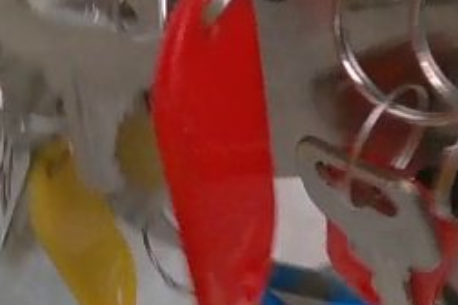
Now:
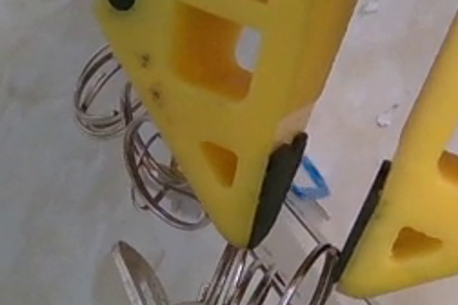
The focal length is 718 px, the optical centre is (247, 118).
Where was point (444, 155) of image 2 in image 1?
moved
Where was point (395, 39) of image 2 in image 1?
hidden
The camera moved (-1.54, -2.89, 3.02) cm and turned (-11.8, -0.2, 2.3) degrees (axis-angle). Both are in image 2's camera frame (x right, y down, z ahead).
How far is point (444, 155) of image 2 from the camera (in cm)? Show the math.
In image 1: it moved, so can't triangulate
Estimated depth ≈ 8.4 cm
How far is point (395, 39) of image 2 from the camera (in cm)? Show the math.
In image 1: hidden, so can't triangulate
Estimated depth ≈ 29.9 cm
